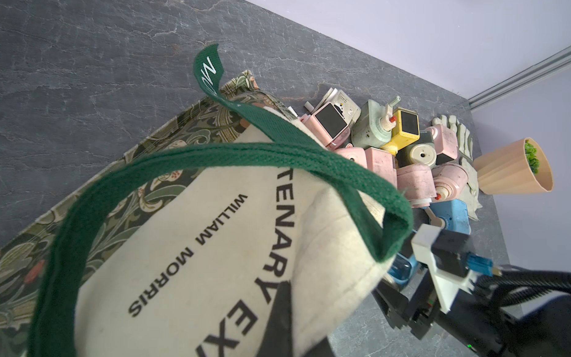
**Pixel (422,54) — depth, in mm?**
About 546 mm from the camera.

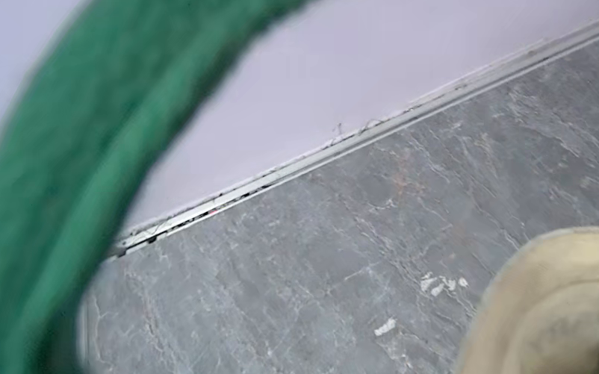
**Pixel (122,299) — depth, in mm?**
About 479 mm from the camera.

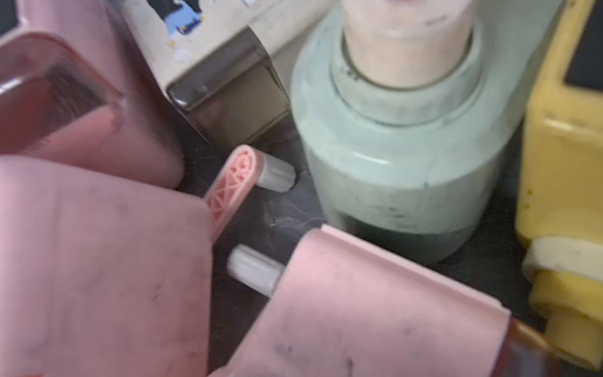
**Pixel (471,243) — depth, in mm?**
About 145 mm from the camera.

